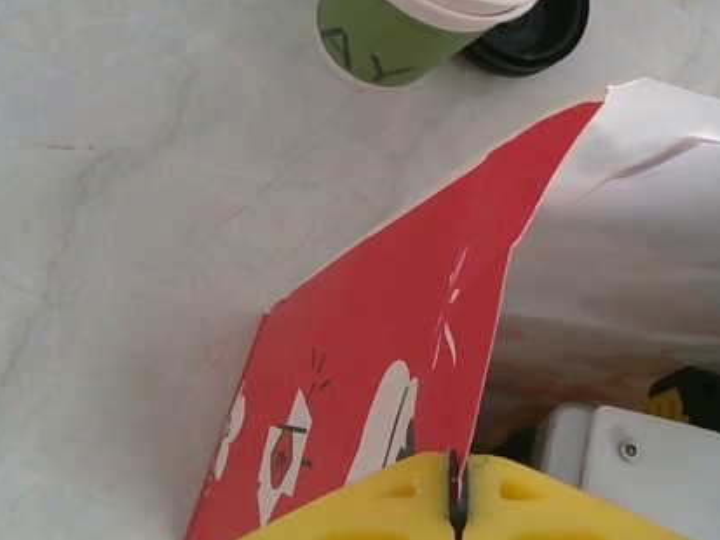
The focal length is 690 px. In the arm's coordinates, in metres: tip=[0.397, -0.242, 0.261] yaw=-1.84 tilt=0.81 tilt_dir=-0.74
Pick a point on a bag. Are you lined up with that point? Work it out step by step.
Bag: at (414, 338)
Going straight down, the gripper lands at: (245, 439)
Error right in the image ≈ 0.002 m
Error up in the image ≈ 0.023 m
Image right, in the arm's axes = (cos(yaw), sin(yaw)) = (cos(-1.84), sin(-1.84)) = (-0.266, -0.964)
Image up, in the arm's axes = (-sin(yaw), cos(yaw)) = (0.964, -0.266)
Move = error right · image right + error up · image up = 0.002 · (-0.266, -0.964) + 0.023 · (0.964, -0.266) = (0.022, -0.008) m
Target = tip + move = (0.397, -0.242) + (0.022, -0.008) = (0.419, -0.250) m
Distance to move = √(0.022² + (-0.008)²) = 0.023 m
Lined up (within 0.02 m)? 0.023 ≥ 0.02, so no
